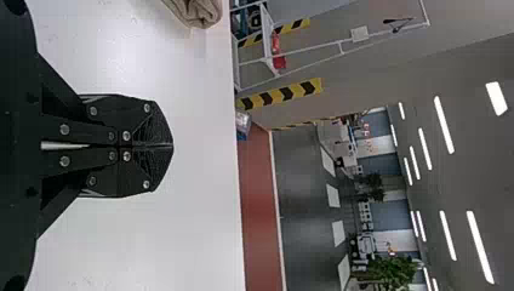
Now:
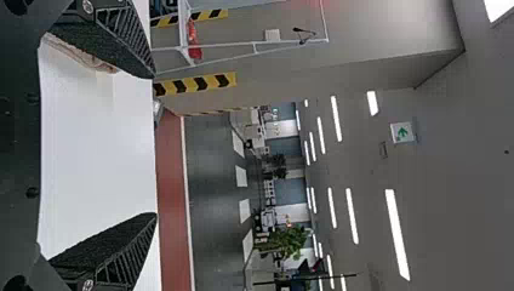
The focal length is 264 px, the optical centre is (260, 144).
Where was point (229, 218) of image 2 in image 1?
[322, 241]
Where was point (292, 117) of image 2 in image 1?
[387, 132]
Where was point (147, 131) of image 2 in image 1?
[226, 96]
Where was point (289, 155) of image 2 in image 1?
[385, 175]
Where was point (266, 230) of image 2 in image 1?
[364, 258]
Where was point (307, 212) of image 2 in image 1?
[413, 240]
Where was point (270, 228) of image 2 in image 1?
[369, 255]
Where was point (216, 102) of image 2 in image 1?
[302, 112]
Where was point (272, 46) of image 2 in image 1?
[359, 44]
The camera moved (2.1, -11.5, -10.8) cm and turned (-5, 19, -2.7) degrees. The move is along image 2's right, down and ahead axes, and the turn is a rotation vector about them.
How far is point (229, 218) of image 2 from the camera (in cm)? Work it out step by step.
Match in image 1: (322, 241)
Lens distortion: small
With the camera's turn undone = (322, 241) rotated by (5, -19, 2.7) degrees = (229, 215)
Parallax in y = 215 - 218 = -3 px, too small to triangulate
Depth: about 547.4 cm
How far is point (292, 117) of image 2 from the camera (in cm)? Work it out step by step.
Match in image 1: (387, 132)
Lens distortion: small
With the camera's turn undone = (387, 132) rotated by (5, -19, 2.7) degrees = (292, 114)
Parallax in y = 114 - 117 = -3 px, too small to triangulate
Depth: about 1065.8 cm
